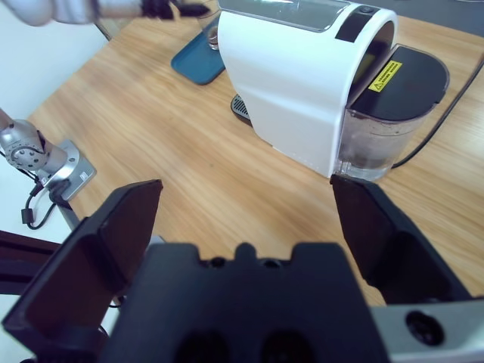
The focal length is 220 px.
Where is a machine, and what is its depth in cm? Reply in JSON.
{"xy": [302, 84], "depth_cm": 24.9}
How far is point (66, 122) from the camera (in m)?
0.662
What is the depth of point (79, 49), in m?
0.783
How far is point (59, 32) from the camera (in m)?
0.714
